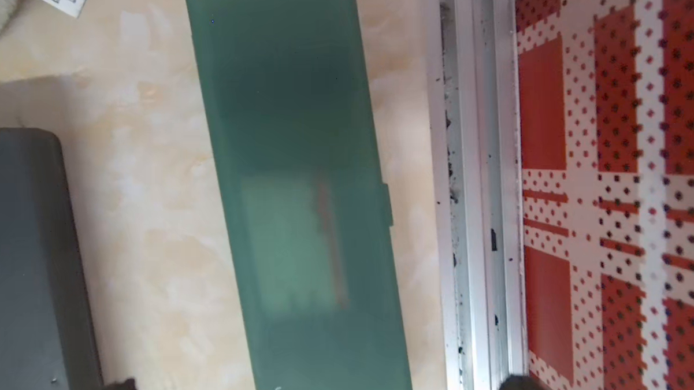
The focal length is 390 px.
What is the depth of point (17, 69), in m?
0.177
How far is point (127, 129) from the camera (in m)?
0.184
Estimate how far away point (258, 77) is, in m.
0.165
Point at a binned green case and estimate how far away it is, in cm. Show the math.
Pixel: (274, 19)
Edge pixels: (226, 225), (388, 197)
Size in pixels = sqrt((388 - 226)**2 + (225 - 197)**2) = 164 px
True size ~ 7.2 cm
Depth = focal length * true size / size in pixels = 390 * 7.2 / 164 = 17.1 cm
